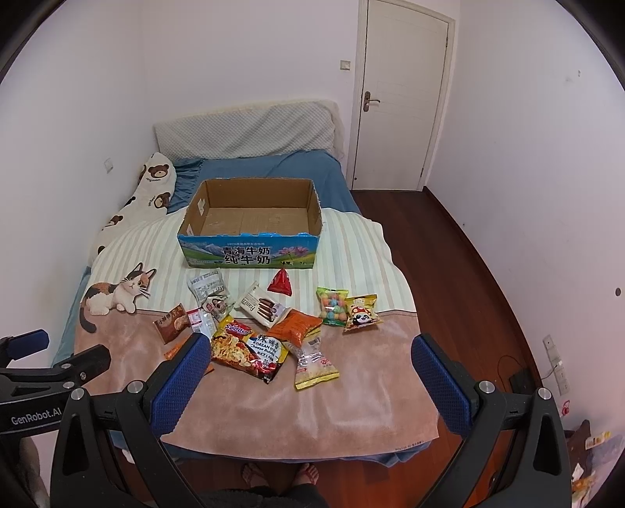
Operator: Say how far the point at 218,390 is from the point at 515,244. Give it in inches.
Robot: About 74.2in.
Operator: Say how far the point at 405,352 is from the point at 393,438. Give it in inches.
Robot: About 7.4in.
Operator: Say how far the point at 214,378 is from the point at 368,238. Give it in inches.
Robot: About 22.4in.
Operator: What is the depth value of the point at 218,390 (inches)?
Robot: About 15.9in.
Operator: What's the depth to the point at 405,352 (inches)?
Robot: About 18.6in.
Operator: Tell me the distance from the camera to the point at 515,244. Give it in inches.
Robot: About 50.1in.
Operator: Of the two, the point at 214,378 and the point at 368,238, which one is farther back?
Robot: The point at 368,238.
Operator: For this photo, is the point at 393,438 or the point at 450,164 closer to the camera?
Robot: The point at 393,438.
